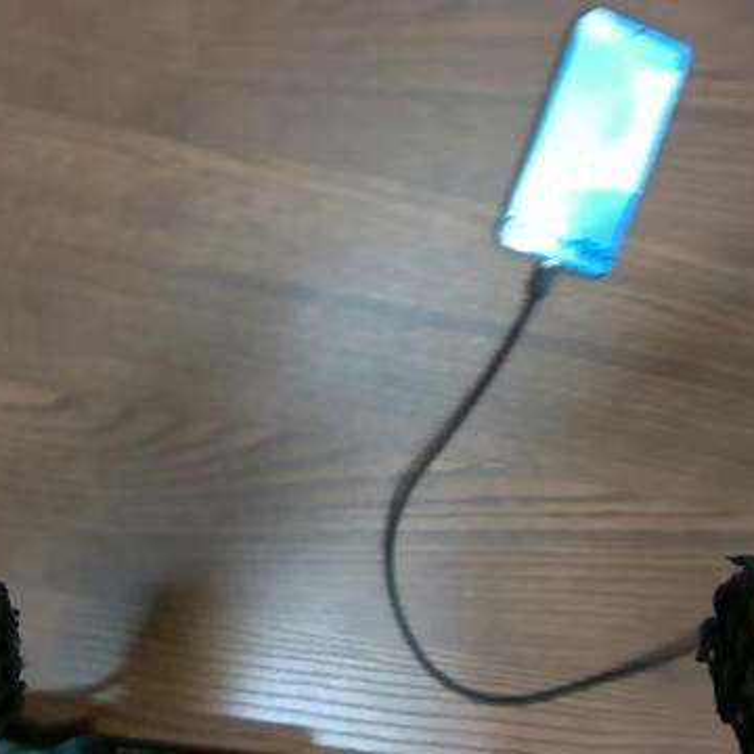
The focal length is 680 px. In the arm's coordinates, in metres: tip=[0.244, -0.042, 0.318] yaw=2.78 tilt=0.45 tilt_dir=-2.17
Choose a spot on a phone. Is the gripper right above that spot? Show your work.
Phone: pixel (625, 65)
Going straight down, the gripper lands at: (283, 421)
Error right in the picture ≈ 0.210 m
Error up in the picture ≈ 0.225 m
Picture right, in the arm's axes = (cos(yaw), sin(yaw)) = (cos(2.78), sin(2.78)) = (-0.935, 0.354)
Picture up, in the arm's axes = (-sin(yaw), cos(yaw)) = (-0.354, -0.935)
Move = error right · picture right + error up · picture up = 0.210 · (-0.935, 0.354) + 0.225 · (-0.354, -0.935) = (-0.276, -0.136) m
Target = tip + move = (0.244, -0.042) + (-0.276, -0.136) = (-0.032, -0.178) m
Distance to move = √((-0.276)² + (-0.136)²) = 0.308 m
Lined up (within 0.02 m)? 0.308 ≥ 0.02, so no
